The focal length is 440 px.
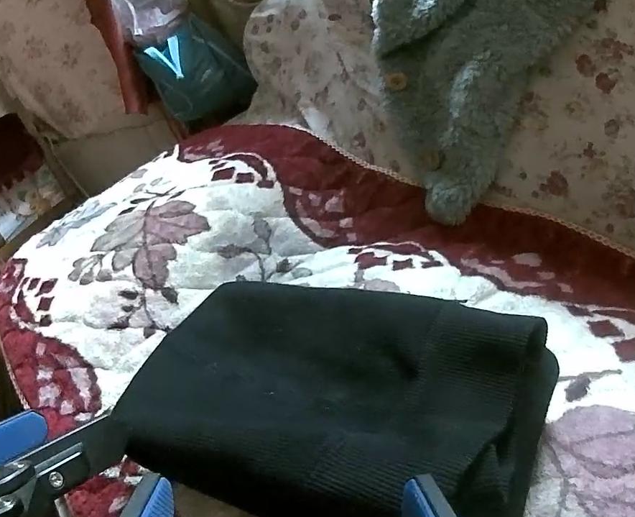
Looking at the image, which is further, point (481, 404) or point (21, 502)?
point (481, 404)

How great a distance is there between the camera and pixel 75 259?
499mm

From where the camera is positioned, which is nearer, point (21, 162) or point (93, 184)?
point (21, 162)

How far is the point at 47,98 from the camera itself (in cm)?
127.1

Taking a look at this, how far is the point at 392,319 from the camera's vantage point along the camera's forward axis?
0.741 ft

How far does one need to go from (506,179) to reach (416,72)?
0.170 m

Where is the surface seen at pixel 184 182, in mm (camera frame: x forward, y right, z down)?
(589, -179, -110)

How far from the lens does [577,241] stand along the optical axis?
0.373 m

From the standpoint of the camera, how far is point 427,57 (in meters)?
0.481

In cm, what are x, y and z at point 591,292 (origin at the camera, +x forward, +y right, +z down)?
(31.5, 22.5, 1.4)

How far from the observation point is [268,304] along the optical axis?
11.27 inches

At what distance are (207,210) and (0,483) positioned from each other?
45.9 cm

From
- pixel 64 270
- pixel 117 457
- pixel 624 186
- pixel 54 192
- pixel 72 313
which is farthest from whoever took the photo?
pixel 54 192

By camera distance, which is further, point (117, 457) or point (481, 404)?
point (481, 404)

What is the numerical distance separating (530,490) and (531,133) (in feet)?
1.179

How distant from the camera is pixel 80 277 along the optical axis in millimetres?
469

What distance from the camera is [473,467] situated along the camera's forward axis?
0.444 feet

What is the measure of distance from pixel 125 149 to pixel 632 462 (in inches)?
59.10

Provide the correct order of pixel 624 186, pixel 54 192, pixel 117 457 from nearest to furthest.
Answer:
pixel 117 457
pixel 624 186
pixel 54 192

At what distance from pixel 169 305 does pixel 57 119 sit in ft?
4.126

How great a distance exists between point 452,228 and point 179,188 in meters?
0.351

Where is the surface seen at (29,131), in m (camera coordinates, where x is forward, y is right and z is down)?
(1.178, -0.894, -0.473)

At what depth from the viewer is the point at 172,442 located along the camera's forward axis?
7.85 inches
